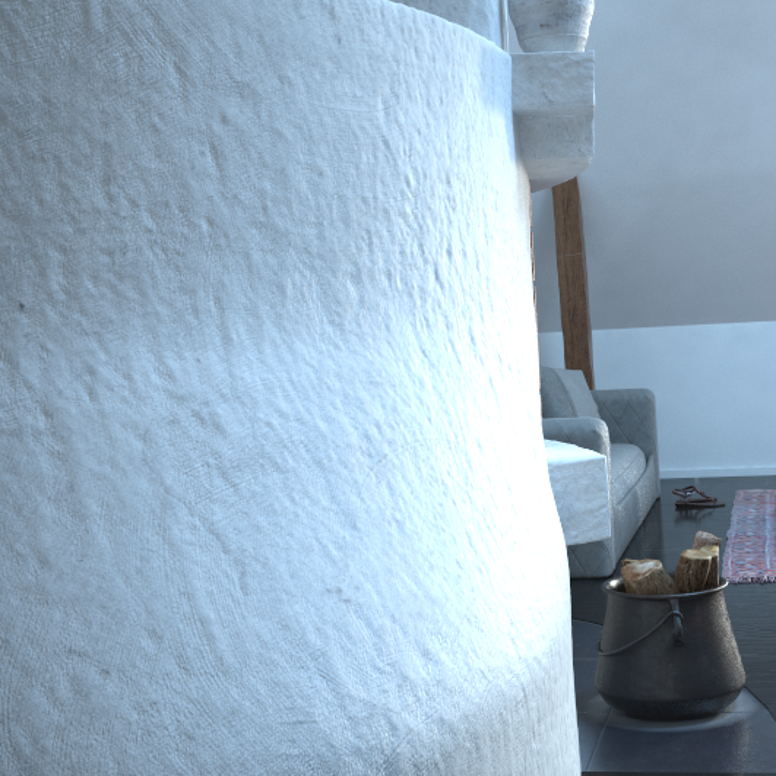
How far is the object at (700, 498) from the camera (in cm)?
682.9
